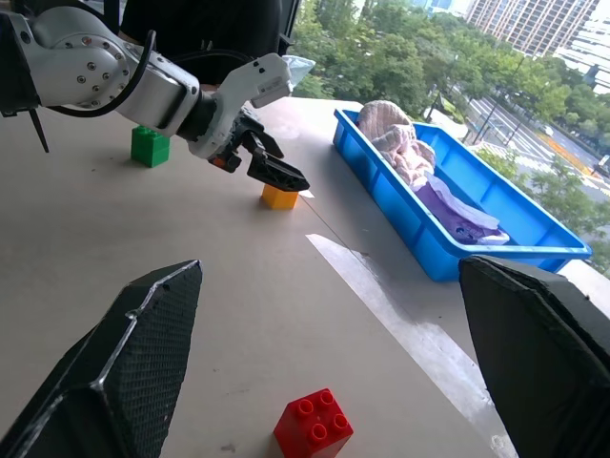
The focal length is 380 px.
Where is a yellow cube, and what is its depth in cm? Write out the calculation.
Location: (278, 199)
Opposite edges: (262, 194), (296, 203)
Size in pixels = sqrt((296 - 262)**2 + (203 - 194)**2) = 35 px
Physical size ~ 4.1 cm
Distance = focal length * physical size / size in pixels = 380 * 4.1 / 35 = 44.5 cm
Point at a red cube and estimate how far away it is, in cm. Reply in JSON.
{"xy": [312, 429], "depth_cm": 20.7}
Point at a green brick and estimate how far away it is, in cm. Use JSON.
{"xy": [149, 145], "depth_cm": 41.6}
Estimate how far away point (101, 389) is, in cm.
5.6
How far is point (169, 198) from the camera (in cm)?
39.6
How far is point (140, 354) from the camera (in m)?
0.067
